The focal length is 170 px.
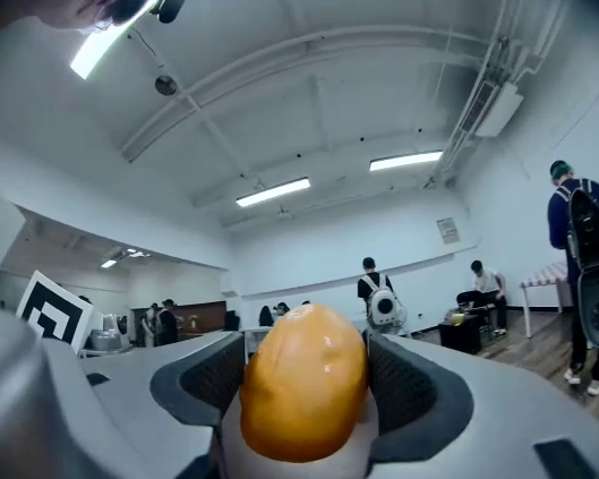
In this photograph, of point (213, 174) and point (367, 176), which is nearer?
point (213, 174)

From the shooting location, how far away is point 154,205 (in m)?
2.489

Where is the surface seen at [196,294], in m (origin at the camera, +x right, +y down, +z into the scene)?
(-3.109, 1.620, 4.598)

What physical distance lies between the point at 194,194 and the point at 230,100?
86.07 inches

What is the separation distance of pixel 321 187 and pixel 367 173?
1.034m

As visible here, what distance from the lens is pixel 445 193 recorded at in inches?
133.72

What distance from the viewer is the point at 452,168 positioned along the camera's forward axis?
2.984m

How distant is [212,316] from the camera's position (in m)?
4.272

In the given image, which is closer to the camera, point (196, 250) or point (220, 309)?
point (196, 250)

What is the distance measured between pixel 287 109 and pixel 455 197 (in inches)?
166.03

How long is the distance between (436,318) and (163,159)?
19.686 ft

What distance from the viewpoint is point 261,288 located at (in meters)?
4.066

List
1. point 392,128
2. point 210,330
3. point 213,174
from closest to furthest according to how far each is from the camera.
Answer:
point 392,128
point 213,174
point 210,330

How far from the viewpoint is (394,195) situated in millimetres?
3760

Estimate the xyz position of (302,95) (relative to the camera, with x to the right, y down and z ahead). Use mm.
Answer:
(28, -1919, 1951)

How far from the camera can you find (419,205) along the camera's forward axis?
3.523m

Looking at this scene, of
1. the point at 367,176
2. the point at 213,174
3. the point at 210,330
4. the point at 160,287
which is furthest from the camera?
the point at 160,287

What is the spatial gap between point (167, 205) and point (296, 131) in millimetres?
2611

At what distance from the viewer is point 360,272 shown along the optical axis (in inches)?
139.46

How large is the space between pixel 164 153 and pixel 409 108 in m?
3.920

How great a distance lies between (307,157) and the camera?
2.967 m

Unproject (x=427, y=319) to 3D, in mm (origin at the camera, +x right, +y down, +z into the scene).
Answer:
(2687, 1657, 2861)

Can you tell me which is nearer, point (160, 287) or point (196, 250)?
point (196, 250)
